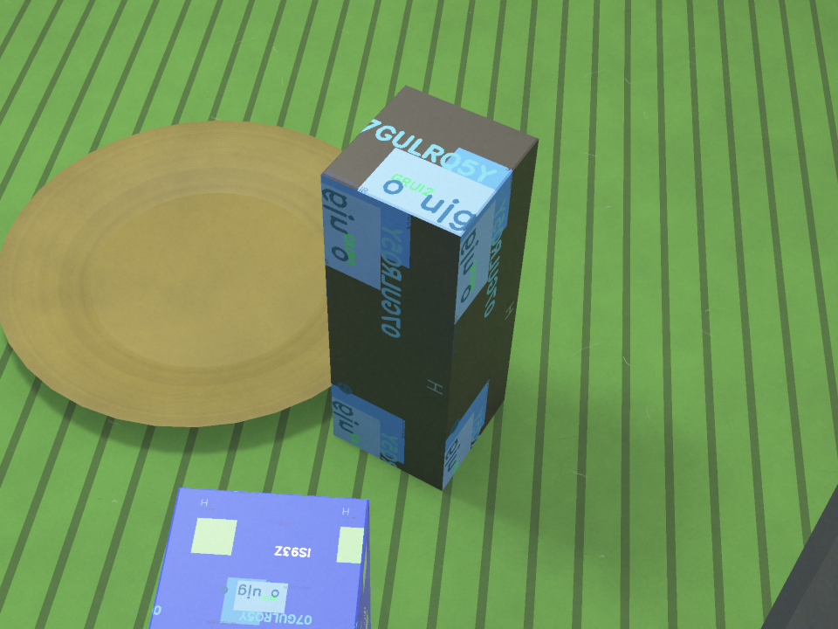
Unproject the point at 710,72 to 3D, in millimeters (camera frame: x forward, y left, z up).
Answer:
(895, -213, 178)

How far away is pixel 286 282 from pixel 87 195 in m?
0.145

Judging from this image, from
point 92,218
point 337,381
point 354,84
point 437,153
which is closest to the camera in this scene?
point 437,153

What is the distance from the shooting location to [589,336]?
73.1 cm

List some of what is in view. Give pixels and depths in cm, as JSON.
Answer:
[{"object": "plate", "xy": [176, 275], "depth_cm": 74.8}]

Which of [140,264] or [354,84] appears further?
[354,84]

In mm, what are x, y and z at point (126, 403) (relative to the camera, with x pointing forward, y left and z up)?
(670, 161, -49)

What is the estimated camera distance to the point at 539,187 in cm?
81.2

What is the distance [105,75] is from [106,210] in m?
0.147

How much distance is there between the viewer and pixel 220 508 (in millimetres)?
434

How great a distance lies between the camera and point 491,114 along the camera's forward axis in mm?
858

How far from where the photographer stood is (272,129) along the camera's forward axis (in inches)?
32.02

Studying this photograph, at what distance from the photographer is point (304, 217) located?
782 mm

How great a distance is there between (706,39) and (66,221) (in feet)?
1.599

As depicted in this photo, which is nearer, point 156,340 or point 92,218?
point 156,340

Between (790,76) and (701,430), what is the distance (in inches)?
13.19

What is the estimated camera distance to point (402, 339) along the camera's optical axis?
580 millimetres

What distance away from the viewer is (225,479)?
660 millimetres
